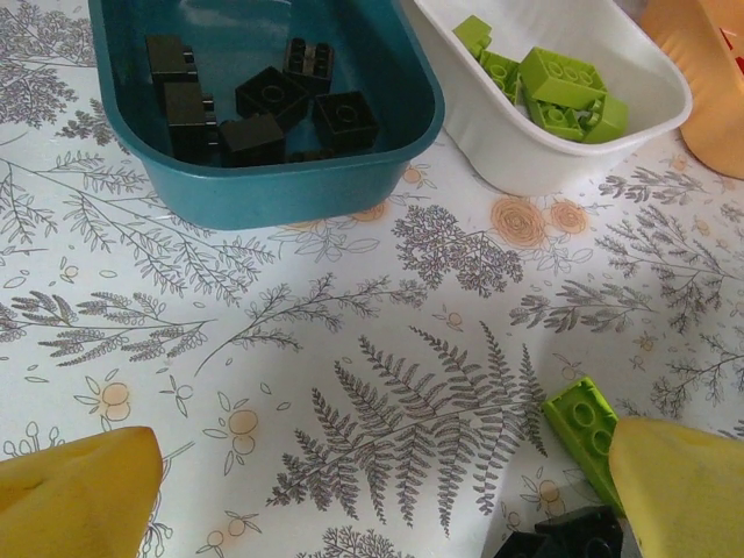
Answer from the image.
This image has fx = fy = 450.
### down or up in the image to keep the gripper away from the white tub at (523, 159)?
Down

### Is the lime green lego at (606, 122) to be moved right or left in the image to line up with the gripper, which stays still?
Left

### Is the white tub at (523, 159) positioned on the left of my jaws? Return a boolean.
False

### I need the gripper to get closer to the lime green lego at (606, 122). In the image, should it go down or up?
Up

